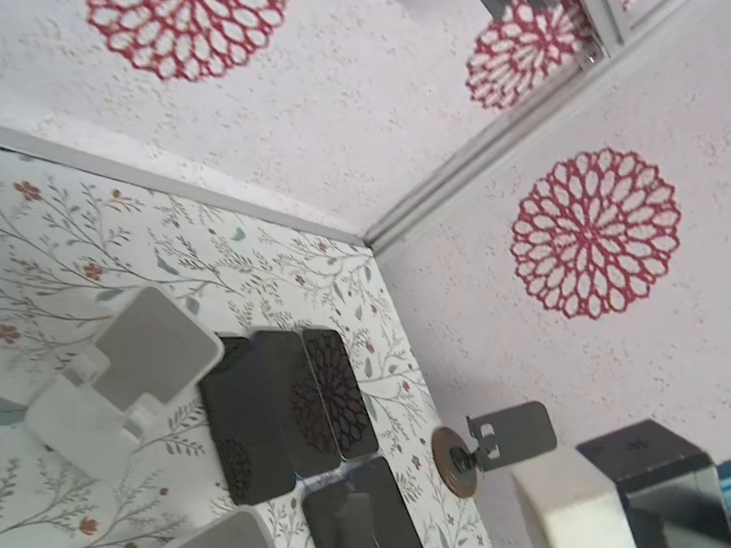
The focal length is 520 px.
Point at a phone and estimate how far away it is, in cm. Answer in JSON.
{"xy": [330, 359], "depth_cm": 59.5}
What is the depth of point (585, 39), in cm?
64.7
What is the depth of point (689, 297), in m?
0.620
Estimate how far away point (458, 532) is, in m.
0.645
